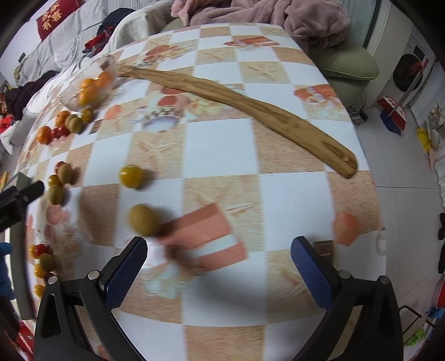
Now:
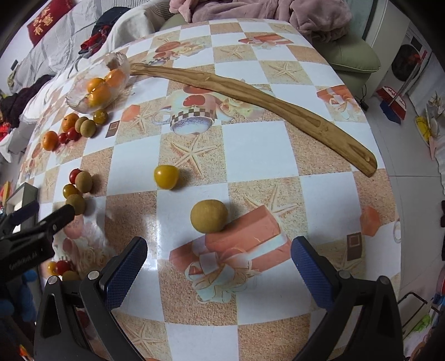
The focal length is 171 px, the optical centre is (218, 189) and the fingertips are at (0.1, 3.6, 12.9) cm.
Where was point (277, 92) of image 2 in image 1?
[249, 91]
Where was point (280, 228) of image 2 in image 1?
[231, 228]
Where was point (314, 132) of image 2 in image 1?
[281, 129]
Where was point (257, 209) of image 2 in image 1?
[207, 206]
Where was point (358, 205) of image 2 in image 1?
[331, 208]
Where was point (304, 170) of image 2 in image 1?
[265, 168]
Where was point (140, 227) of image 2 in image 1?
[104, 216]
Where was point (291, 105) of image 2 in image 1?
[259, 102]
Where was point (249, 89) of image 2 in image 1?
[218, 89]
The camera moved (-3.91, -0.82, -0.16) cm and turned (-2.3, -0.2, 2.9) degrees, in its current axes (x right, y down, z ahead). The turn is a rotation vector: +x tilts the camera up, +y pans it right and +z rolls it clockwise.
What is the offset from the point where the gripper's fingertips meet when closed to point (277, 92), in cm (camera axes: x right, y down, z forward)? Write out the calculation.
Match in image 1: (249, 91)
Lens distortion: too large to triangulate
Depth ~ 17.4 cm
Right of the camera ~ 7.1 cm
Down from the camera ~ -11.8 cm
From the fingertips = (right, down, depth) - fingertips = (7.1, -11.8, 17.4) - (0.1, 3.6, 12.9) = (7.0, -15.4, 4.5) cm
If I closed now, would that point be between the fingertips? no
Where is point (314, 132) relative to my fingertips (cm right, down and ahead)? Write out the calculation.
Match in image 1: (281, 129)
Lens distortion: too large to triangulate
Depth ~ 14.5 cm
Right of the camera ~ 9.6 cm
Down from the camera ~ -5.7 cm
From the fingertips = (right, down, depth) - fingertips = (9.6, -5.7, 14.5) - (0.1, 3.6, 12.9) = (9.5, -9.3, 1.6) cm
If I closed now, would that point be between the fingertips? no
